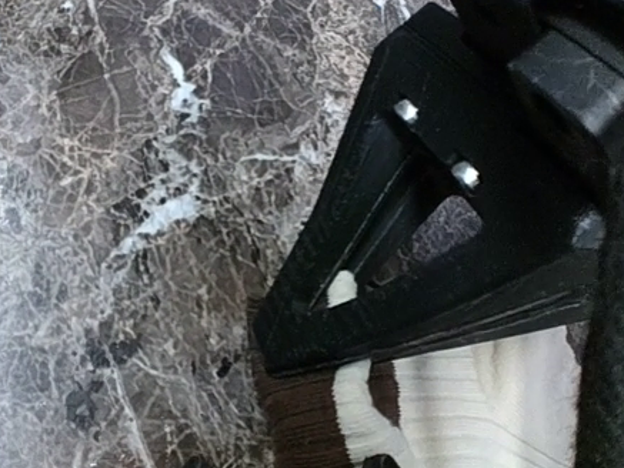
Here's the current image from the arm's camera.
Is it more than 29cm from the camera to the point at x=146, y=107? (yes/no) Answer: No
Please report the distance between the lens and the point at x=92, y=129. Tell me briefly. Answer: Depth: 13.4cm.
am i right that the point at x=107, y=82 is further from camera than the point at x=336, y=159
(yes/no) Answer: Yes
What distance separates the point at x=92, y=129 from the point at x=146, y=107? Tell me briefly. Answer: About 1.9cm, straight-line.
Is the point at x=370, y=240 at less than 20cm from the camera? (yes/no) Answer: Yes
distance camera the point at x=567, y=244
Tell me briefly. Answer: It's 6.6cm away.
